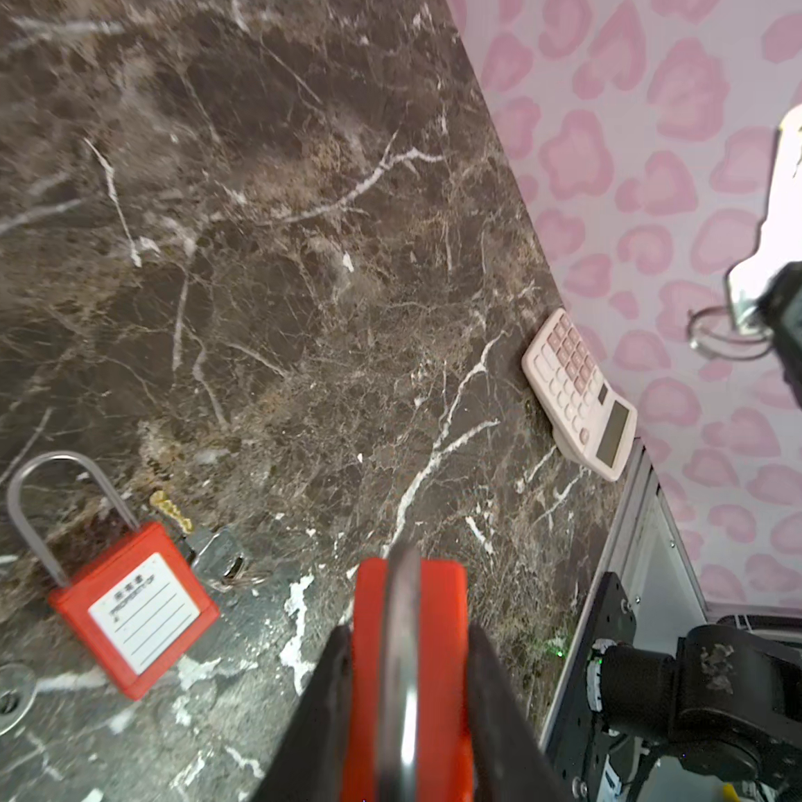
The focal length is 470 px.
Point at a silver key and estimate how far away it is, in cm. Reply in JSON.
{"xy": [785, 245], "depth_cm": 12.4}
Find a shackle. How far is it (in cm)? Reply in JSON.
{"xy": [36, 462], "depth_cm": 16.4}
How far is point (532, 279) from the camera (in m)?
0.495
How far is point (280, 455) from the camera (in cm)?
24.5
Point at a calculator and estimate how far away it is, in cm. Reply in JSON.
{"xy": [595, 416], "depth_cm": 48.0}
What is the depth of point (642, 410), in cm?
62.7
